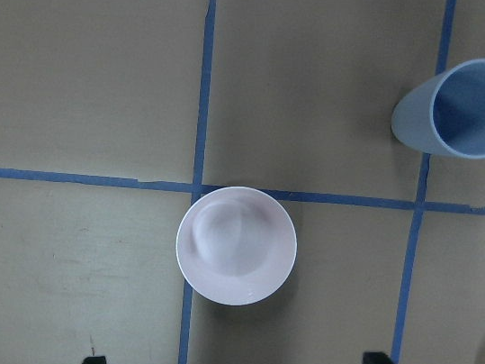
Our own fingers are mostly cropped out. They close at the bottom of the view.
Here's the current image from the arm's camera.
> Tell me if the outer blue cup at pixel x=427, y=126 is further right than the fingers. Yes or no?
Yes
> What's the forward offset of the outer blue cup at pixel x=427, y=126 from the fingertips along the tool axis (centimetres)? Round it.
19
